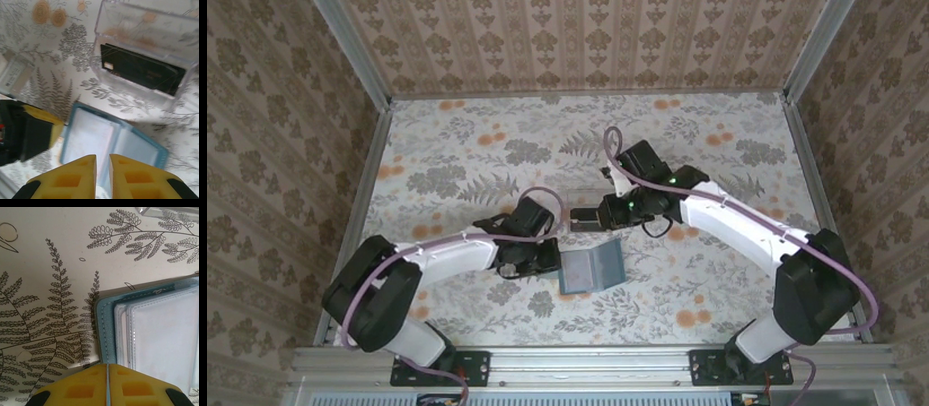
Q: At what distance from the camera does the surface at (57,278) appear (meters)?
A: About 0.084 m
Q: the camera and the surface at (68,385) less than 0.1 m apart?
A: Yes
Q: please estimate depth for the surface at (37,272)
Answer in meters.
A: About 0.080 m
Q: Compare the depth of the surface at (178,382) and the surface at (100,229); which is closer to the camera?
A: The surface at (100,229)
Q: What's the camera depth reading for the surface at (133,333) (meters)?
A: About 0.102 m
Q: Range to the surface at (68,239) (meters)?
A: About 0.082 m
